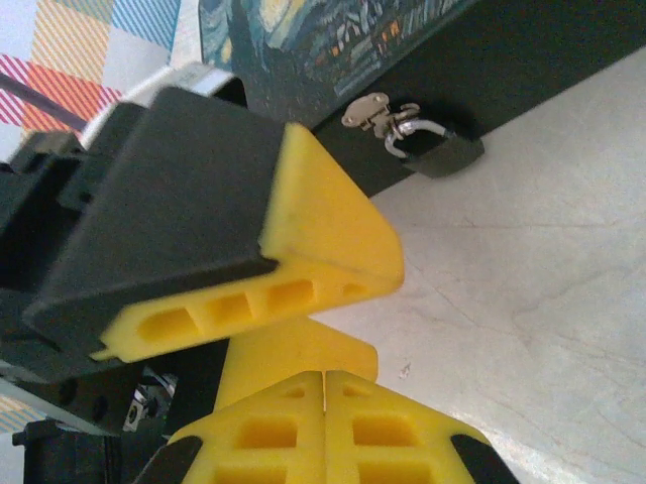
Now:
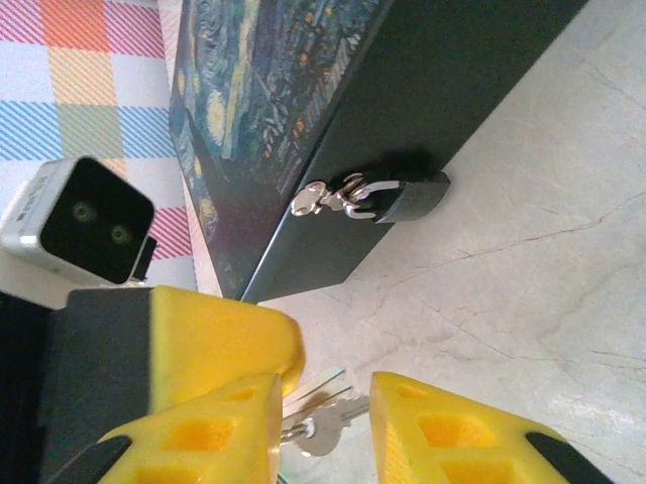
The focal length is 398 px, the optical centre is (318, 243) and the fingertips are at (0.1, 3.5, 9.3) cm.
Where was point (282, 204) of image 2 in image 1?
[336, 104]
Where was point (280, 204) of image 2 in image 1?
[333, 104]
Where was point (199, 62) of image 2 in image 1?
out of view
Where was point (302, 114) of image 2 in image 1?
[401, 18]
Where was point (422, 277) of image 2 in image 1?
[415, 235]
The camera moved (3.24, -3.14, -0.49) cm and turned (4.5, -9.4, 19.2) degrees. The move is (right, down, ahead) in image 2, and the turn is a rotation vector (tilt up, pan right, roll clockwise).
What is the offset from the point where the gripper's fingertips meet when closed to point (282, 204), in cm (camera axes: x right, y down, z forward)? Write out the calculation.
Match in image 1: (336, 104)
Lens distortion: small
With the camera's turn undone = (336, 104) rotated by (-4.5, 9.4, -19.2) degrees = (359, 127)
Shift in x = 359 - 282 = 77 px
Pixels from centre = 359 - 318 = 41 px
Depth = (focal length * move right - pixels from centre * move ahead) / shift = (398 * 3.24 - 41 * (-0.49)) / 77 = (1289.52 - (-20.09)) / 77 = 1309.61 / 77 = 17.0 cm
Right of the camera = (x - centre x) * depth / focal length = (282 - 318) * 17.0 / 398 = -1.5 cm
Down from the camera = (y - centre y) * depth / focal length = (204 - 243) * 17.0 / 398 = -1.7 cm
From the fingertips = (right, down, depth) - fingertips = (-1.5, -1.7, 17.0) - (0.1, 3.5, 9.3) = (-1.6, -5.2, 7.7) cm
Between the fingers? no
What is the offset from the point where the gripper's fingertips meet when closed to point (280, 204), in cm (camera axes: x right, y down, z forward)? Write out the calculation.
Match in image 1: (333, 104)
Lens distortion: small
With the camera's turn undone = (333, 104) rotated by (-4.5, 9.4, -19.2) degrees = (356, 128)
Shift in x = 356 - 280 = 76 px
Pixels from centre = 356 - 318 = 38 px
Depth = (focal length * move right - pixels from centre * move ahead) / shift = (398 * 3.24 - 38 * (-0.49)) / 76 = (1289.52 - (-18.62)) / 76 = 1308.14 / 76 = 17.2 cm
Right of the camera = (x - centre x) * depth / focal length = (280 - 318) * 17.2 / 398 = -1.6 cm
Down from the camera = (y - centre y) * depth / focal length = (204 - 243) * 17.2 / 398 = -1.7 cm
From the fingertips = (right, down, depth) - fingertips = (-1.6, -1.7, 17.2) - (0.1, 3.5, 9.3) = (-1.7, -5.2, 7.9) cm
Between the fingers? no
